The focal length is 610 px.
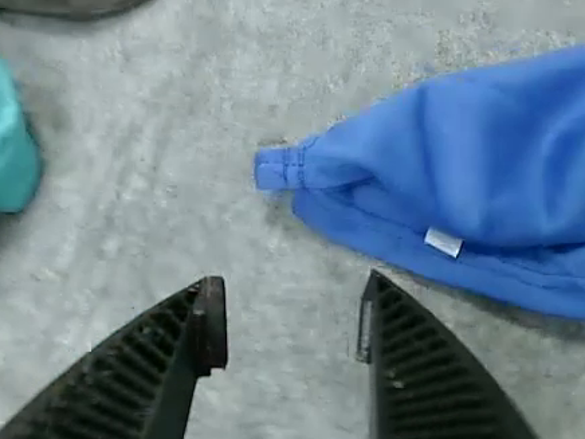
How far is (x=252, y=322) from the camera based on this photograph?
0.753 ft

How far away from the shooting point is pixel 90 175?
237 millimetres

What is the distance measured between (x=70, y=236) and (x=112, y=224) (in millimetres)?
16

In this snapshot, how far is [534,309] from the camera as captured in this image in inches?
9.38

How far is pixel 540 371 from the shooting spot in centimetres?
23.7

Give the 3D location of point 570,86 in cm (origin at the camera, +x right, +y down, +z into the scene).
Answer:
(9.5, -4.6, 21.6)

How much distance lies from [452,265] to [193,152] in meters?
0.110

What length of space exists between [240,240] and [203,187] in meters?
0.026

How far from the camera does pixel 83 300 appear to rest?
22.5cm

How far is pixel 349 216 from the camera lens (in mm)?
240

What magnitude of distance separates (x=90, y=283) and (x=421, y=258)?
0.414 ft

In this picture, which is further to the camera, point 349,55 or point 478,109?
point 349,55

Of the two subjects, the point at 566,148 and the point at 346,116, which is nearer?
the point at 566,148

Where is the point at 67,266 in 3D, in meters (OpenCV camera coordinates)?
(-0.085, 0.018, 0.227)

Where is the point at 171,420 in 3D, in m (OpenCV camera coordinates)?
(-0.020, 0.033, 0.101)

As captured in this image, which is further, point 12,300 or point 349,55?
point 349,55

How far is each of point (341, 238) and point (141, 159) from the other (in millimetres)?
86

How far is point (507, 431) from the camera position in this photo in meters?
0.090

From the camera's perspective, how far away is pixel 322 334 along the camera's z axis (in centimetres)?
23.1

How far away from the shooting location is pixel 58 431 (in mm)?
86

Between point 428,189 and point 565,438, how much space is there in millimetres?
102
